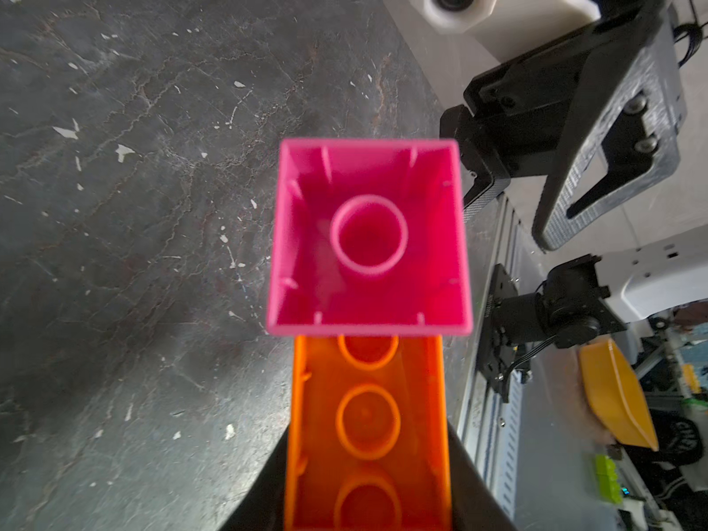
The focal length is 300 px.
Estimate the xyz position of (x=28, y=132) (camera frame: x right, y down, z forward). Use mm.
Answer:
(-163, -63, 155)

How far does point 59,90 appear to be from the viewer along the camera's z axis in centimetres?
16.7

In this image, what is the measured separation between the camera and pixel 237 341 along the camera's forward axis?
0.195m

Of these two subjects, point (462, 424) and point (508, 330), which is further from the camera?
point (508, 330)

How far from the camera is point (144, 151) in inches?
7.38

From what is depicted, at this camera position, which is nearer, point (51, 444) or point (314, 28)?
point (51, 444)

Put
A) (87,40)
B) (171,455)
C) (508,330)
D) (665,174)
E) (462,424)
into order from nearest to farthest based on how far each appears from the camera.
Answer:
(665,174) → (171,455) → (87,40) → (462,424) → (508,330)

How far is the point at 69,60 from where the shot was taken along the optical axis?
17.3 centimetres

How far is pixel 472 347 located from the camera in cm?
37.9

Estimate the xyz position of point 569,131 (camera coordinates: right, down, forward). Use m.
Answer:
(0.090, -0.052, 0.118)

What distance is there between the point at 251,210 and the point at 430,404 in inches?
7.75

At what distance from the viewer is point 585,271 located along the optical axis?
0.336 meters

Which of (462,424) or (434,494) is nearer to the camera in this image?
(434,494)

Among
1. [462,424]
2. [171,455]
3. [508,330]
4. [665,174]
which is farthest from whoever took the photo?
[508,330]

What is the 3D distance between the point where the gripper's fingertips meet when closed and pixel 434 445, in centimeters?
3.7

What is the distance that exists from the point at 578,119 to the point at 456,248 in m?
0.104

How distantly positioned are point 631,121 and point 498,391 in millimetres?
343

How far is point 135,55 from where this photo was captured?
19.8 centimetres

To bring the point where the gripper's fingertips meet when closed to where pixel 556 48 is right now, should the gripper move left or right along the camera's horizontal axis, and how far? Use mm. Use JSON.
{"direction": "right", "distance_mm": 93}

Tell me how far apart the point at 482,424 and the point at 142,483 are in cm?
33.1

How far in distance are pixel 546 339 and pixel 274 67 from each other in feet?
1.408

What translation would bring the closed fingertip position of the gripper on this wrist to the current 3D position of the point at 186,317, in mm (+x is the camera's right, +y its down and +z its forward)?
(-102, -19, 83)

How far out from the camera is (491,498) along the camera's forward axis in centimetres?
6.3

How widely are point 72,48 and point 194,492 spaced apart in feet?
0.797

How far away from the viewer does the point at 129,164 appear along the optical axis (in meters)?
0.180

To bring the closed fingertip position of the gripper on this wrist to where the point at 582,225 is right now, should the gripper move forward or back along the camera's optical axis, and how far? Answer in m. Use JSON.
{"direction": "forward", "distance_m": 0.029}

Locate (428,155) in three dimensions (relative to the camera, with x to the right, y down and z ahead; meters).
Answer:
(0.017, -0.024, 0.067)
